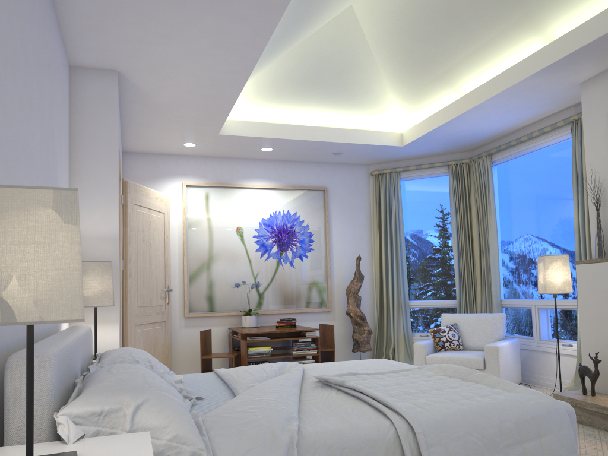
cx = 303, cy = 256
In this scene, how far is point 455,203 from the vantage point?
598 centimetres

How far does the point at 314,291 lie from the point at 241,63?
3149 millimetres

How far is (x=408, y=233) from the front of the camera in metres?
6.30

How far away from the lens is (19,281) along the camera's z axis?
101cm

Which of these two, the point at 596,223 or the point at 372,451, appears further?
the point at 596,223

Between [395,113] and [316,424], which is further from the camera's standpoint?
[395,113]

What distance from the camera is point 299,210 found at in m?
6.13

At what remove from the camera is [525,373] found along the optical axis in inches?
204

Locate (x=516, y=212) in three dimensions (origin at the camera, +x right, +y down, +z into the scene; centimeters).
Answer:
(218, -44, 539)

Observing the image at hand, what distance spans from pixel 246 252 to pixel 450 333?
2.35 m

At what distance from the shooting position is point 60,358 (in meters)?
1.58

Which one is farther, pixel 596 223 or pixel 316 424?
pixel 596 223

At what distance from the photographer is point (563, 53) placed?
3.57 meters

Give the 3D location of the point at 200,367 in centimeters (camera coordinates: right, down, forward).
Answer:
(-111, 120, 565)

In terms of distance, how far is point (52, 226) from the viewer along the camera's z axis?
1.05 meters

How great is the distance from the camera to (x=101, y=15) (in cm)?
288

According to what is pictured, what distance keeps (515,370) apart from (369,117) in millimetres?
2910

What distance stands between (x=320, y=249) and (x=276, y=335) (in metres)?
1.37

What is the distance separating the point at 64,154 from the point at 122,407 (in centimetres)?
220

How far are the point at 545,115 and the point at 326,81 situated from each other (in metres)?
2.05

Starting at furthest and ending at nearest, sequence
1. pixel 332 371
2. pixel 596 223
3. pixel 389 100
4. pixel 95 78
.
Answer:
pixel 389 100
pixel 596 223
pixel 95 78
pixel 332 371

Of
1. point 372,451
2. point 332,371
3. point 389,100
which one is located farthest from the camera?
point 389,100

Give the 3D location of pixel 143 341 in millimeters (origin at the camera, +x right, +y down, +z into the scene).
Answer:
(-1489, 787, 4873)
